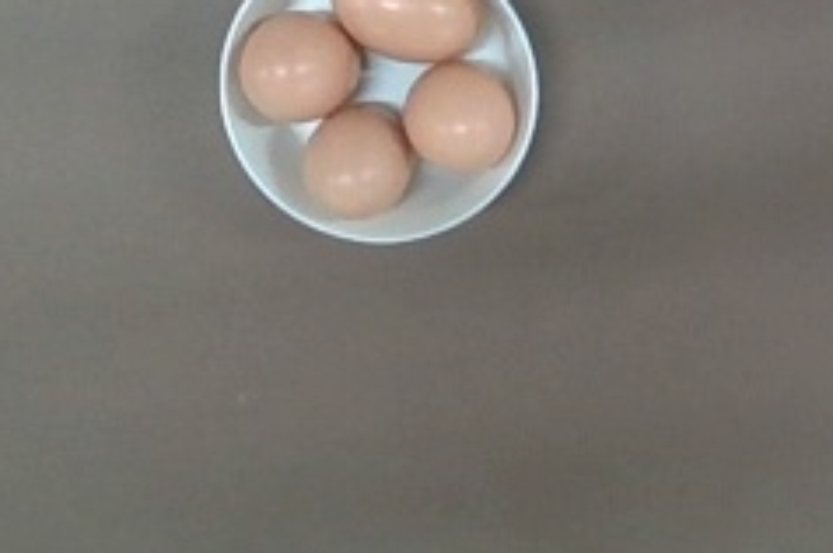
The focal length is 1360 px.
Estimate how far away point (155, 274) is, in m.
0.574
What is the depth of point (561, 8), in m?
0.546
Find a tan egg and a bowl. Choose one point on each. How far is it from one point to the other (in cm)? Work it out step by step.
Tan egg: at (407, 5), depth ≈ 50.4 cm
Bowl: at (446, 197), depth ≈ 52.7 cm
Offset across the image ≈ 7.4 cm
Depth offset = 52.7 − 50.4 = 2.3 cm
Total distance = √(offset across the image² + depth offset²) = √(7.4² + 2.3²) = 7.7 cm
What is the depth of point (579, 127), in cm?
55.8
